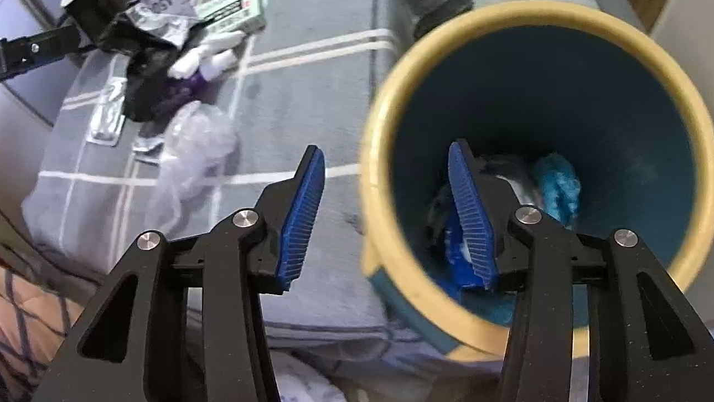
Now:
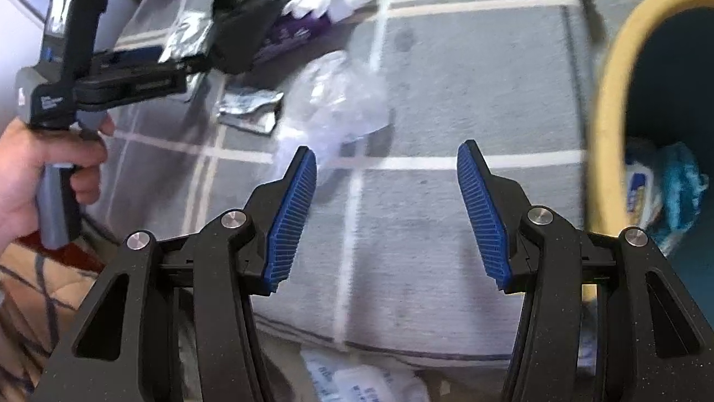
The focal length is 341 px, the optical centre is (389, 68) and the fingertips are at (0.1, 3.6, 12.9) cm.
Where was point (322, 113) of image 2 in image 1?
[183, 142]
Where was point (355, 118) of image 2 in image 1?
[207, 146]
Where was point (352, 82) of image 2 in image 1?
[201, 120]
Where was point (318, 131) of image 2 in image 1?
[183, 156]
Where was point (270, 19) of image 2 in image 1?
[161, 81]
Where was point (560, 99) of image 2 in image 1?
[358, 124]
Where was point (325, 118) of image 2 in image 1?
[185, 145]
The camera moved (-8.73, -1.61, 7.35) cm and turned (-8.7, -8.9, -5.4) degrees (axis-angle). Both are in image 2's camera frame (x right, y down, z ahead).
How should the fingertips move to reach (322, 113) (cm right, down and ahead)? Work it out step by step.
Same point in image 1: (183, 142)
Lens distortion: too large to triangulate
Depth by eye: about 17.0 cm
Right of the camera = (x - centre x) * depth / focal length = (322 - 389) * 17.0 / 341 = -3.3 cm
Down from the camera = (y - centre y) * depth / focal length = (113 - 68) * 17.0 / 341 = 2.2 cm
From the fingertips = (right, down, depth) - fingertips = (-3.3, 2.2, 17.0) - (0.1, 3.6, 12.9) = (-3.4, -1.4, 4.1) cm
Between the fingers? no
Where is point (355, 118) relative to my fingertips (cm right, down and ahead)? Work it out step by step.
Same point in image 1: (207, 146)
Lens distortion: too large to triangulate
Depth by eye: about 18.3 cm
Right of the camera = (x - centre x) * depth / focal length = (355 - 389) * 18.3 / 341 = -1.8 cm
Down from the camera = (y - centre y) * depth / focal length = (118 - 68) * 18.3 / 341 = 2.7 cm
From the fingertips = (right, down, depth) - fingertips = (-1.8, 2.7, 18.3) - (0.1, 3.6, 12.9) = (-1.9, -0.9, 5.4) cm
Between the fingers? no
